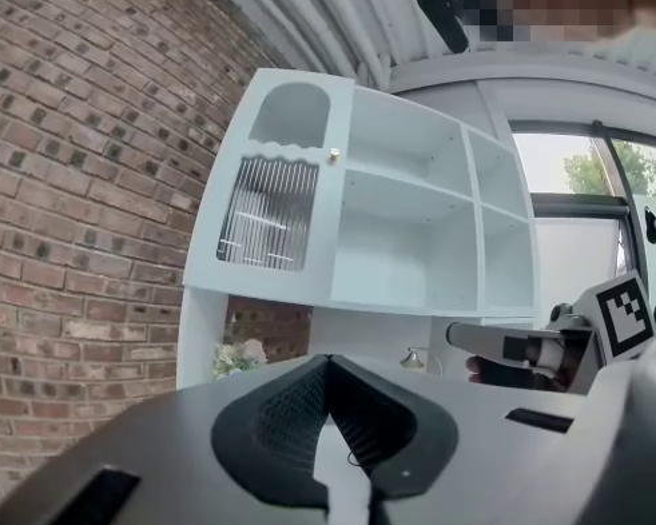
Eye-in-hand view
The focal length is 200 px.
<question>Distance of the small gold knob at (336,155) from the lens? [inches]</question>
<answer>16.2 in</answer>
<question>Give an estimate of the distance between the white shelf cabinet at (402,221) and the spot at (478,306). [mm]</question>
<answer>384 mm</answer>
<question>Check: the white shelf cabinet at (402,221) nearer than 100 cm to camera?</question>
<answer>yes</answer>
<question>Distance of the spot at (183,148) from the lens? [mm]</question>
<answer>514 mm</answer>
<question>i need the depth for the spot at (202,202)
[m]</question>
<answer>0.374 m</answer>
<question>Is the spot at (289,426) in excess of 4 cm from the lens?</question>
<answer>yes</answer>
